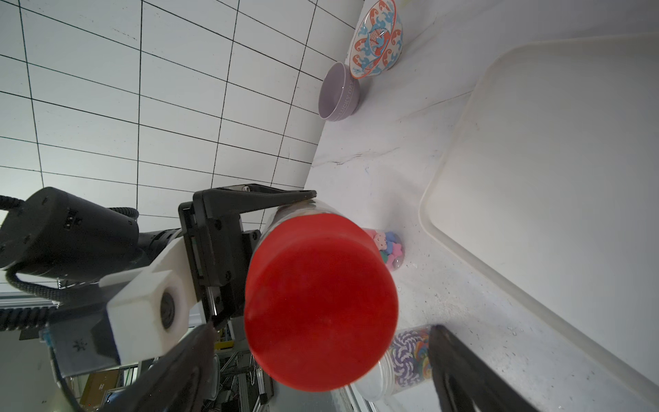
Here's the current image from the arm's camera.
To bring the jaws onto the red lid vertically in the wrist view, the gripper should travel 0.02 meters up.
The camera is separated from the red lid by 0.08 meters.
